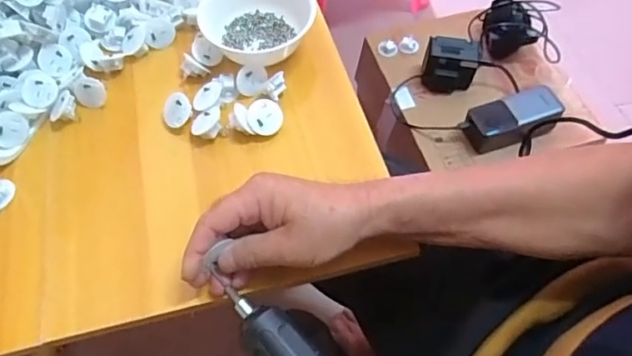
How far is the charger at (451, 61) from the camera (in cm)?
81.9
